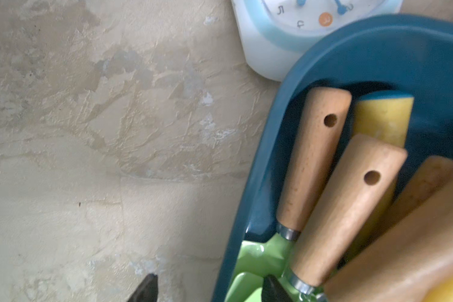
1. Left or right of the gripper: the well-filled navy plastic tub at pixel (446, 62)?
Looks like right.
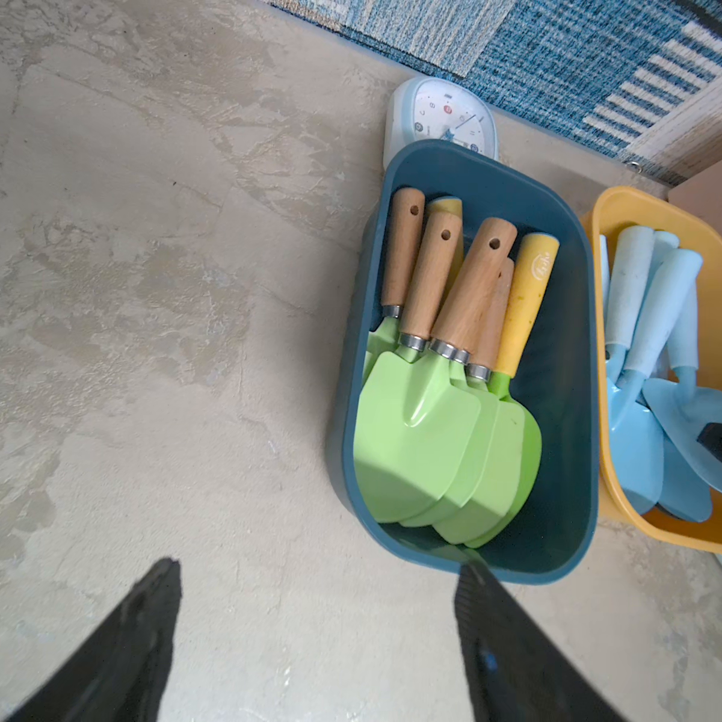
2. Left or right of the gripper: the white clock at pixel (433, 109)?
Looks like right.
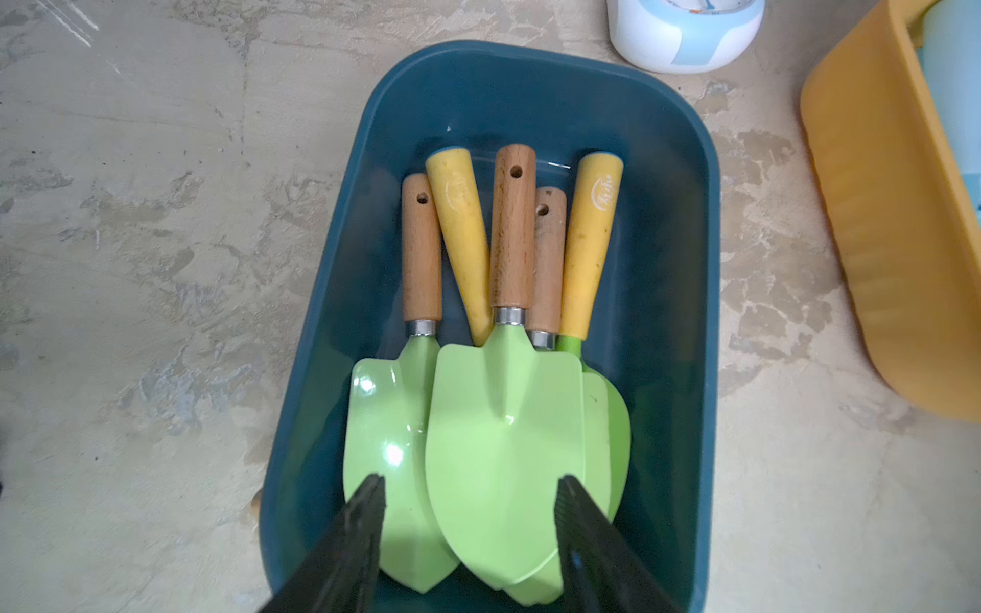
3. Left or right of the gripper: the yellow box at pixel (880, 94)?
Looks like right.
